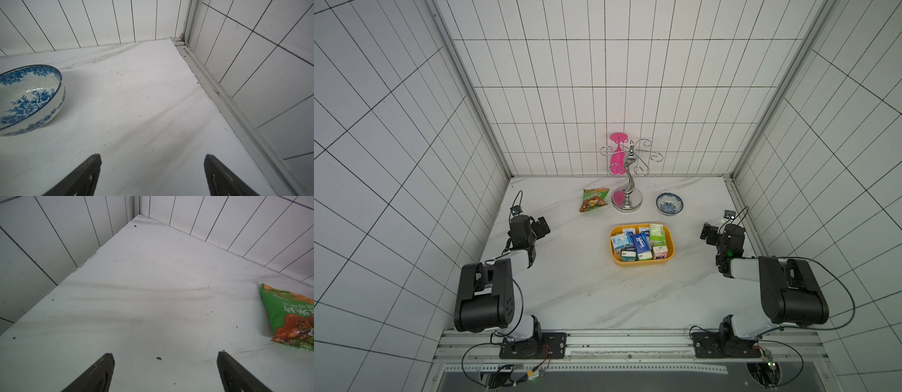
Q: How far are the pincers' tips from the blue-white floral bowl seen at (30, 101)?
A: 252 mm
